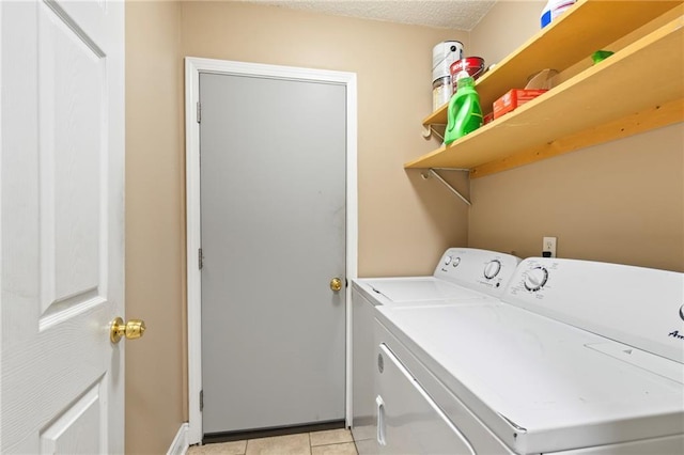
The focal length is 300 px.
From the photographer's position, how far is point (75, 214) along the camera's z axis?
0.66 meters

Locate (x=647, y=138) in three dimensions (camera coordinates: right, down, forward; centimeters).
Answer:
(106, -31, 102)

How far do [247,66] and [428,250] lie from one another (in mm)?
1622

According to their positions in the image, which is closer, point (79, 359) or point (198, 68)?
point (79, 359)

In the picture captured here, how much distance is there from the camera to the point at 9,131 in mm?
487

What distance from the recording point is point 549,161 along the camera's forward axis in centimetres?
141

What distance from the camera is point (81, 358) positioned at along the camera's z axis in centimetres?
66

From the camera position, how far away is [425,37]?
2.00 m

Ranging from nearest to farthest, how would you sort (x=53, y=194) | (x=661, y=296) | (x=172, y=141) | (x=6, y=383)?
(x=6, y=383)
(x=53, y=194)
(x=661, y=296)
(x=172, y=141)

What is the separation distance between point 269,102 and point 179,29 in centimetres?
65

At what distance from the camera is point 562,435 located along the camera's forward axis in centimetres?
51

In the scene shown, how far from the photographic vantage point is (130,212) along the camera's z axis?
1.12 meters

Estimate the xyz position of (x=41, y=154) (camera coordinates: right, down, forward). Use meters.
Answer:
(-0.57, -0.14, 0.56)

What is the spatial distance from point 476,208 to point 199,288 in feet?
6.01

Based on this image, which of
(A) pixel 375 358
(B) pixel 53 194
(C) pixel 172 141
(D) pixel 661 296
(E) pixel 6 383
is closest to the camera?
(E) pixel 6 383

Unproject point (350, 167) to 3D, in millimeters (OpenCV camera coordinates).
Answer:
(51, -385, 1886)

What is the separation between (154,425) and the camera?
4.35 feet

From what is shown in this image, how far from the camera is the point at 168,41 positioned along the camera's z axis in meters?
1.54

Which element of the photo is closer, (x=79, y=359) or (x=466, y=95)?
(x=79, y=359)

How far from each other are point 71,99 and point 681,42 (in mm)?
1314

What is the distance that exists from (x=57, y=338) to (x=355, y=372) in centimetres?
147

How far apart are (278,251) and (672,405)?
1.63 metres

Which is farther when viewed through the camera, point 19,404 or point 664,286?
point 664,286
